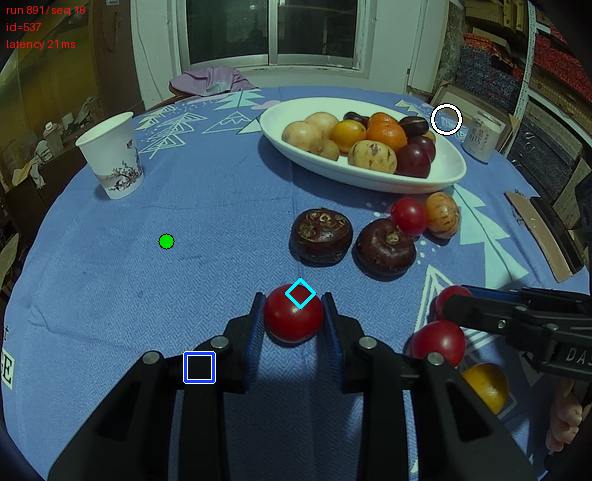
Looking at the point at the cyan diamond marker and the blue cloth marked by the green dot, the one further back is the blue cloth marked by the green dot.
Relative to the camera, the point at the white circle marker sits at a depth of 42.3 cm.
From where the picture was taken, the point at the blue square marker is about 6.3 cm away.
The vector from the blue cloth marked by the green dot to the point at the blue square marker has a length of 12.7 cm.
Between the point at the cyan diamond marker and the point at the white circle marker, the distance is 61.1 cm.
